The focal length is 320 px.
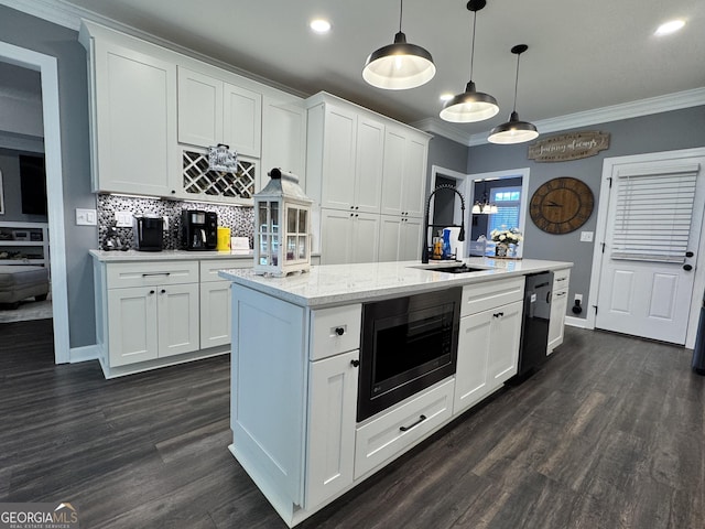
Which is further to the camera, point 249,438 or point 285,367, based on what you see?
point 249,438

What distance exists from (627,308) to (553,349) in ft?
4.97

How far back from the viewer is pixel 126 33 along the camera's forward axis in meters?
2.60

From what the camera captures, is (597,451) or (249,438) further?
(597,451)

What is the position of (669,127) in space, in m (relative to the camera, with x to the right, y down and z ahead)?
(3.59, -1.56, 3.68)

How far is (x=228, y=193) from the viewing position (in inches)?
124

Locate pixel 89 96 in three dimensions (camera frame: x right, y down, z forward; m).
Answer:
(-2.04, -1.30, 2.52)

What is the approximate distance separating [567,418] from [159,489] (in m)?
2.36

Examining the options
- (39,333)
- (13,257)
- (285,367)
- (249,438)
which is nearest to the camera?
(285,367)

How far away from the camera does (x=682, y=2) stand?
2172mm

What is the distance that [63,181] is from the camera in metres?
2.52

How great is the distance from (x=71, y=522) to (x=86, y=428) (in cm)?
71

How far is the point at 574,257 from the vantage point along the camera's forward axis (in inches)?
171

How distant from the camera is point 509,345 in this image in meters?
2.34

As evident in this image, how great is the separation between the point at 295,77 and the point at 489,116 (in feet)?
7.23

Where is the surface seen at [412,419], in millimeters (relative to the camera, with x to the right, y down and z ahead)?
(296, 764, 1600)

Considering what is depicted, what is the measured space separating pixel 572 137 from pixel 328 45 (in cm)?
347

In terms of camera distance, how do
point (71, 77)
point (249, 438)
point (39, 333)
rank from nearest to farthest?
point (249, 438), point (71, 77), point (39, 333)

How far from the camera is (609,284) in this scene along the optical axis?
4.09m

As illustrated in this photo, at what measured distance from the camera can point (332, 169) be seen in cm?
353

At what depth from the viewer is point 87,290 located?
2713mm

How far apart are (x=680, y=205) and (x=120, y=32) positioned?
5.60m

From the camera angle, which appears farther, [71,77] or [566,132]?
[566,132]
